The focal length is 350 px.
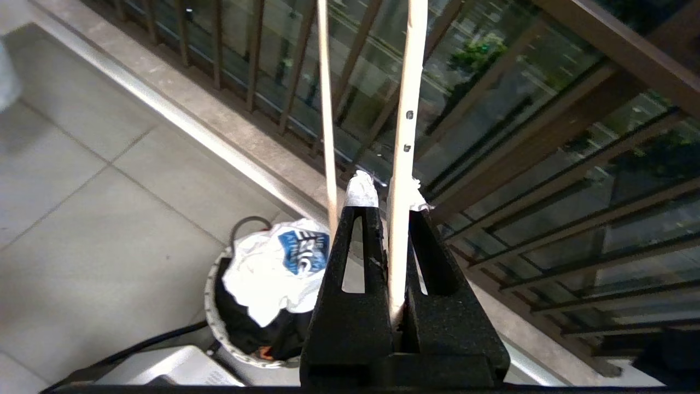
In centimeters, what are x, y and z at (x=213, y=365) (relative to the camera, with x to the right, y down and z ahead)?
(-36.6, 44.3, 93.3)

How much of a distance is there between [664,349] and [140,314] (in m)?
1.322

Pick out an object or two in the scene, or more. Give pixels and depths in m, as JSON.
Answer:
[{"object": "garment", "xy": [273, 267], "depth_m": 0.900}, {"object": "laundry basket", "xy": [211, 307], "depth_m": 0.930}]

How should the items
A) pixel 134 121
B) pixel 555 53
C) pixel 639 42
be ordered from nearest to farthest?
pixel 639 42, pixel 555 53, pixel 134 121

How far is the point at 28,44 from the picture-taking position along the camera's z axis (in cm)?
138.5

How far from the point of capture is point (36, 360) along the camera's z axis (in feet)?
3.417

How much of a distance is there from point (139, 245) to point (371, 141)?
89.5 cm

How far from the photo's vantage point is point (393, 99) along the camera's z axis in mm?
822

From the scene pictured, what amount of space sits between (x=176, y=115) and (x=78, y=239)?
1.782 feet

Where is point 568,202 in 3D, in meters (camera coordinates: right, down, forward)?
(0.484, 0.010, 0.788)

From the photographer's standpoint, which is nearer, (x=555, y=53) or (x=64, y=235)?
(x=555, y=53)

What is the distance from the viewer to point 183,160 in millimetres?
1385

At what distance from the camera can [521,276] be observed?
1.123 meters

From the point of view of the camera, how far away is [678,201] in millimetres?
647

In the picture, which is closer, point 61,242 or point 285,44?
point 285,44

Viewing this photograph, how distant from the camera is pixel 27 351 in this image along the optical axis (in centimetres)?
104.4

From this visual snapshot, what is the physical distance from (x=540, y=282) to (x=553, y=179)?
42.6cm

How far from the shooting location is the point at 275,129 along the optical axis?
3.869 ft
